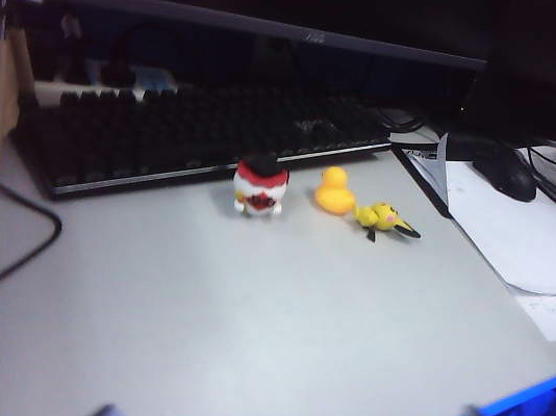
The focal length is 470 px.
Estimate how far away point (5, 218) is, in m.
0.390
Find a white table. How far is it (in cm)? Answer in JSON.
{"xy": [254, 328], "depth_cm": 36.8}
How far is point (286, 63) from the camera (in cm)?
70.6
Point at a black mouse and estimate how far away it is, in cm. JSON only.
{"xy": [505, 172], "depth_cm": 70.1}
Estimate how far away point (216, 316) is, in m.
0.366
